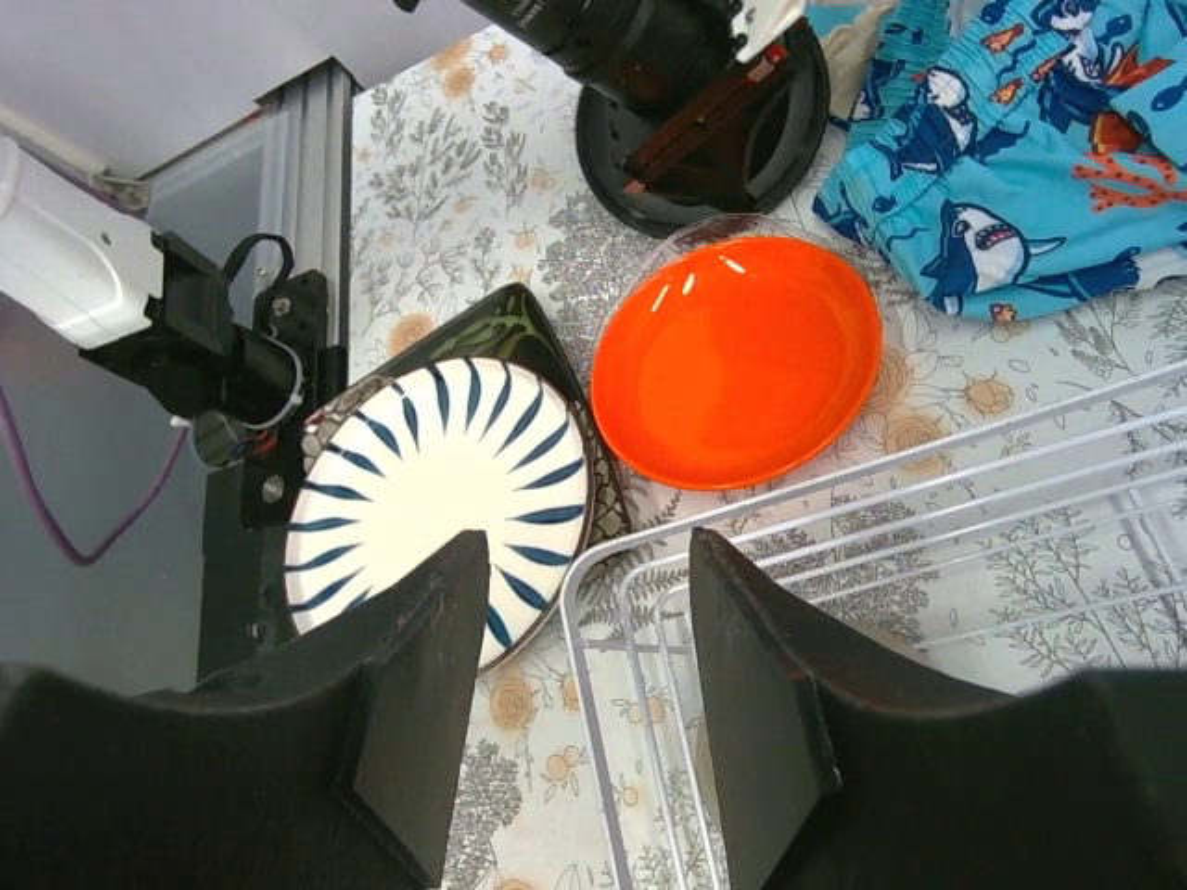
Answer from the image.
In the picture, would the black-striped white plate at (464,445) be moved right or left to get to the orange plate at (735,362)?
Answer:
right
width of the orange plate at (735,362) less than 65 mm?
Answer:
No.
